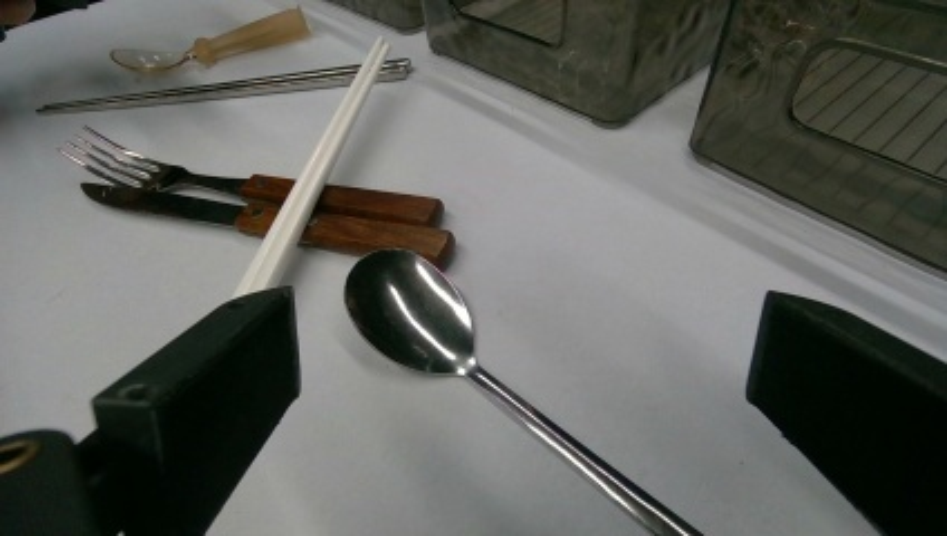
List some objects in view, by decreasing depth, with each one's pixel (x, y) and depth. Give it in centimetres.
- small beige-handled spoon: [289, 25]; 33.7 cm
- metal chopstick: [391, 70]; 29.6 cm
- transparent gray plastic bin: [604, 61]; 21.5 cm
- wooden handled knife: [340, 233]; 19.3 cm
- white chopstick: [269, 266]; 18.0 cm
- silver metal spoon: [398, 300]; 16.2 cm
- transparent gray plastic bin: [836, 108]; 15.9 cm

